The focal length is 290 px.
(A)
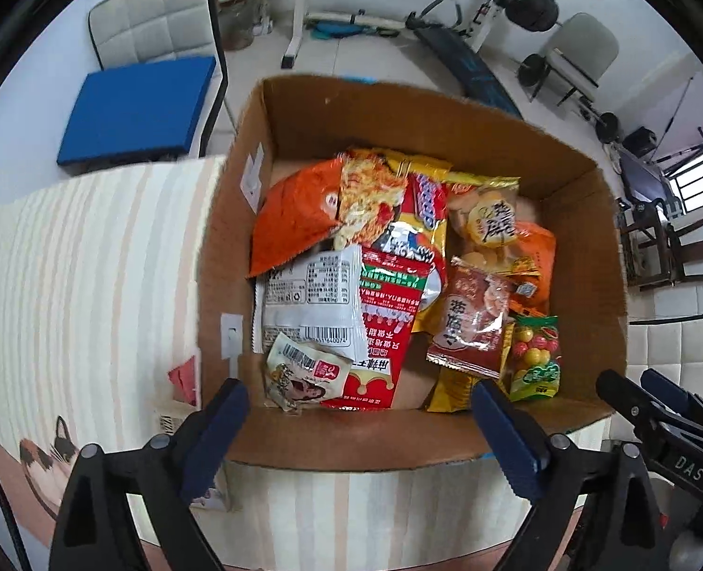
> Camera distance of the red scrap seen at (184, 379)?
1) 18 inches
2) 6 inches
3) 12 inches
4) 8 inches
4
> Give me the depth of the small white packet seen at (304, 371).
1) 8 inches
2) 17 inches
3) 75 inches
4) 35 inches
1
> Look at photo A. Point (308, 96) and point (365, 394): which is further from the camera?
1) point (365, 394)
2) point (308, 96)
1
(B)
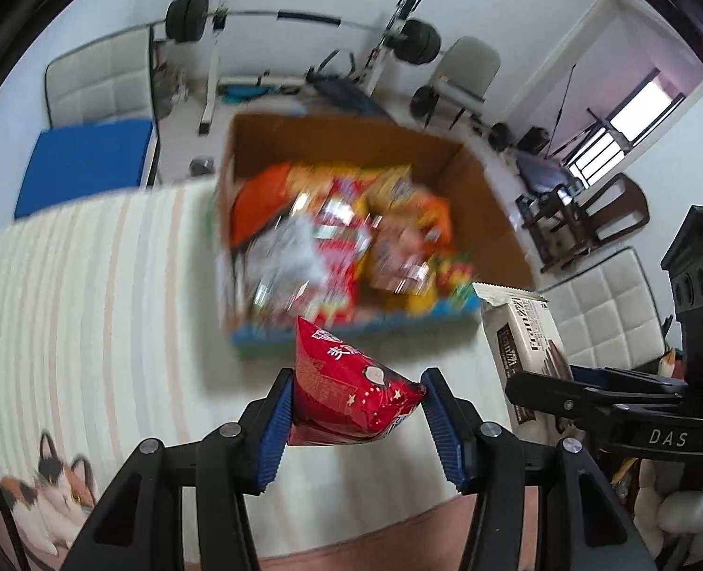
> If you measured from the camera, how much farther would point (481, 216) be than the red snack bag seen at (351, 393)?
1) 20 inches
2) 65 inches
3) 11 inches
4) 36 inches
3
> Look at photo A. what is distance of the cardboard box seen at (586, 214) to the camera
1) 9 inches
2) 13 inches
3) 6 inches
1
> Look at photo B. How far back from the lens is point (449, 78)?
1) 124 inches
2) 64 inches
2
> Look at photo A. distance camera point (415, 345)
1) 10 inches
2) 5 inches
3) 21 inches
1
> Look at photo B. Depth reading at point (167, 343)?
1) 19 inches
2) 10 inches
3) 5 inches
2
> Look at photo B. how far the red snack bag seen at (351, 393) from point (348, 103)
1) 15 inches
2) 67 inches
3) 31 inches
2
